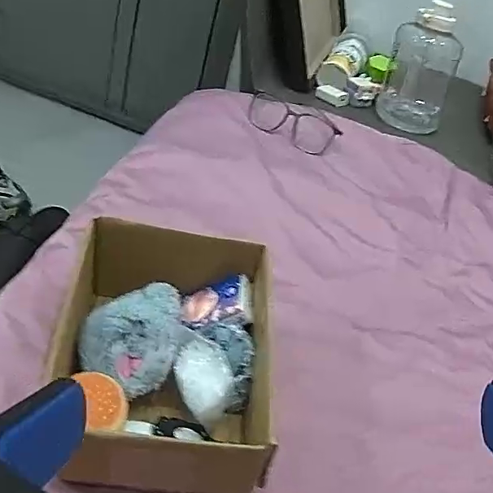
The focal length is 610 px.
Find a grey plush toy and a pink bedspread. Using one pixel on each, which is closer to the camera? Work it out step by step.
Grey plush toy: at (131, 337), depth ≈ 46.1 cm
Pink bedspread: at (421, 285), depth ≈ 67.8 cm
Comparison: 46.1 < 67.8
Closer: grey plush toy
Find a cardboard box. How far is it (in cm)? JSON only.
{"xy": [127, 256], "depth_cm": 52.6}
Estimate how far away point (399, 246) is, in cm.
71.9
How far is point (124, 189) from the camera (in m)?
0.678
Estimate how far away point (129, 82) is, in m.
1.570
